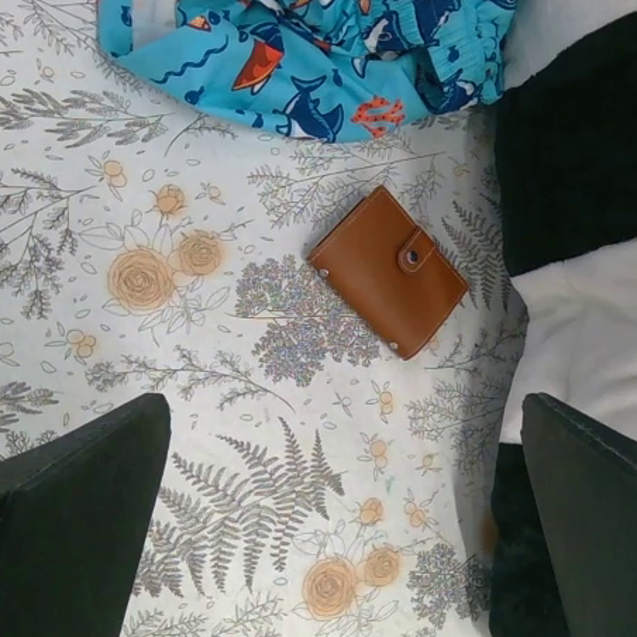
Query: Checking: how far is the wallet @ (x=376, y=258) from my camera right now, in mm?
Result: 428mm
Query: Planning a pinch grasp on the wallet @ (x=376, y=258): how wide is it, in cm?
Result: 10.4cm
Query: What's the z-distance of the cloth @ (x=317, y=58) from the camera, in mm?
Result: 429mm
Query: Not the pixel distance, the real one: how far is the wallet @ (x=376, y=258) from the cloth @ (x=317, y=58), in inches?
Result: 5.8in
